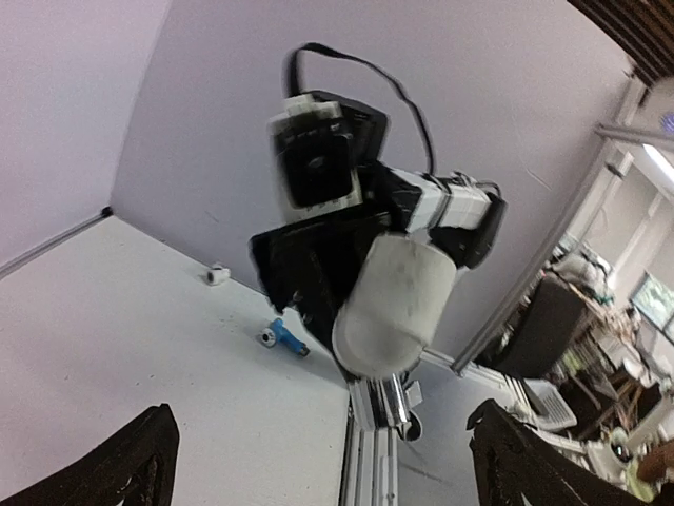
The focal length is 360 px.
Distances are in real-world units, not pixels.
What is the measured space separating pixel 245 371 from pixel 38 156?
0.568 m

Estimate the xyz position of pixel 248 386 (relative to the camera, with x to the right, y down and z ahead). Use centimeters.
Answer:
(-14.3, 24.8, 59.5)

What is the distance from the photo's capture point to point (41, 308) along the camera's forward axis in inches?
18.80

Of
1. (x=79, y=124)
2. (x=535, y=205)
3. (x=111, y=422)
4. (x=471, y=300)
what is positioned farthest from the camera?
(x=471, y=300)

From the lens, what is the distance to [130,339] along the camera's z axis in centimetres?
54.4

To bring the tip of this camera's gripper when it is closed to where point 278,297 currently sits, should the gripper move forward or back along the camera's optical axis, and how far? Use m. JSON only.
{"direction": "forward", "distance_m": 0.157}

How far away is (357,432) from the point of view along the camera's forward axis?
602 millimetres

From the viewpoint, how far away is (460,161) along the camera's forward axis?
72.0cm

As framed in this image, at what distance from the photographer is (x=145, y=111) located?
0.780m

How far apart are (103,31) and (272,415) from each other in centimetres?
76.2

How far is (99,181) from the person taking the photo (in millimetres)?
729

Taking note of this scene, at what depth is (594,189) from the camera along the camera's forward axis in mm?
681

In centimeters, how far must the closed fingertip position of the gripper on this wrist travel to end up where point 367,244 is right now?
13.8

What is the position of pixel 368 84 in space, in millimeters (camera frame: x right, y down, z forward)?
(83, -338, 697)

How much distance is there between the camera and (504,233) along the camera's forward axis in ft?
2.486

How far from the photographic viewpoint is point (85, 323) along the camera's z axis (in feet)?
1.689

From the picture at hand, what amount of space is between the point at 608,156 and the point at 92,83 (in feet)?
3.679

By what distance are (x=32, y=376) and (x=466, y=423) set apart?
0.887 m

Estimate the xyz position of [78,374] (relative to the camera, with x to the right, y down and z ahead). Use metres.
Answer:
(-0.379, 0.194, 0.429)

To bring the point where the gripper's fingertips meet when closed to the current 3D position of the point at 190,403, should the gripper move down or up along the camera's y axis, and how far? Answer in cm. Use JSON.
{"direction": "down", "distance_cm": 19.7}

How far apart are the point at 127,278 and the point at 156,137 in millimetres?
370

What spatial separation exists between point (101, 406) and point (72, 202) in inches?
18.98

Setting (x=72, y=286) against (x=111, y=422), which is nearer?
(x=111, y=422)

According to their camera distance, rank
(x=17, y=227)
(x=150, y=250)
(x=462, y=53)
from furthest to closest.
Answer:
(x=150, y=250) > (x=462, y=53) > (x=17, y=227)

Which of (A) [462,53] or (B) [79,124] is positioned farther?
(A) [462,53]

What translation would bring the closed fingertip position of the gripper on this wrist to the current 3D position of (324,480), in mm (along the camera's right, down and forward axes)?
(-6, 322, 398)

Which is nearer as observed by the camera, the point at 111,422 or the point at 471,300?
the point at 111,422
